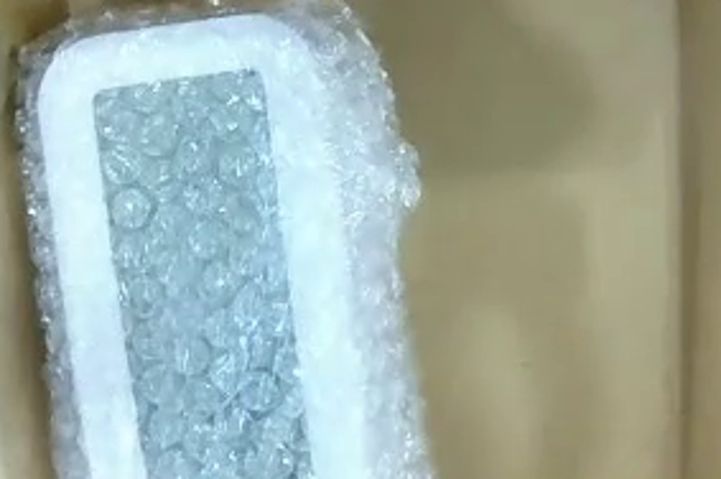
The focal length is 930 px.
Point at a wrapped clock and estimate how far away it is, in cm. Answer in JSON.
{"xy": [222, 294], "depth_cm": 21.5}
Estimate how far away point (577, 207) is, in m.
0.265
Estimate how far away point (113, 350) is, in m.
0.216
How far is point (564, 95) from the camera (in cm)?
25.7
